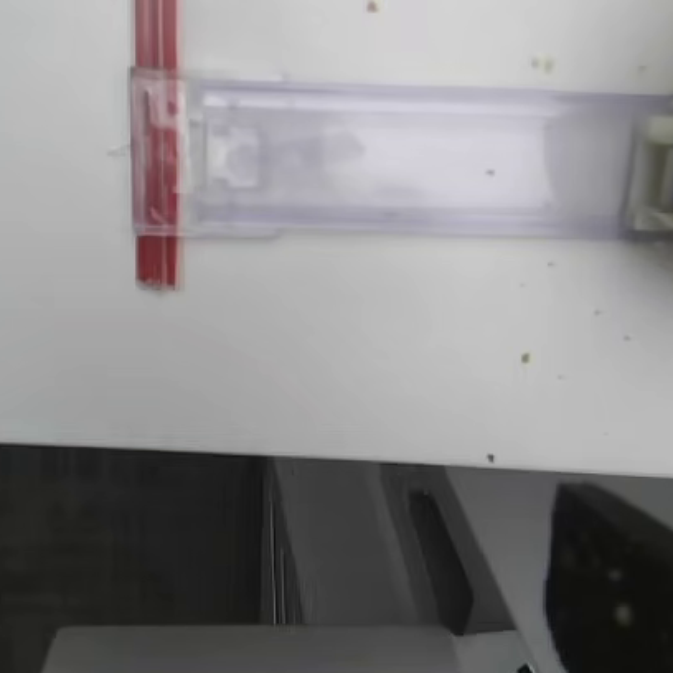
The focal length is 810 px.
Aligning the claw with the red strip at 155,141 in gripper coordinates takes 0.028 m to the left and 0.047 m up.
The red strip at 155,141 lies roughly 0.117 m from the fingertips.
